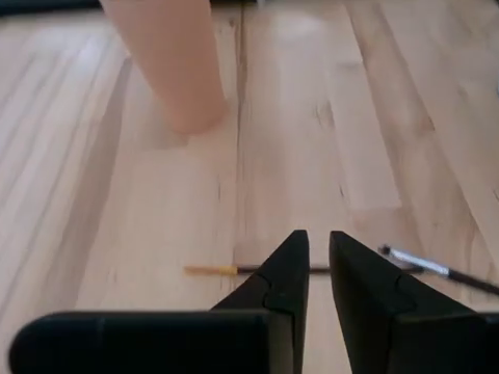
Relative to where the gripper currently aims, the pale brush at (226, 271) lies 5.6 cm left and 8.2 cm down.
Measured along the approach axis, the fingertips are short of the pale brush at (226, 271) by 11.1 cm.
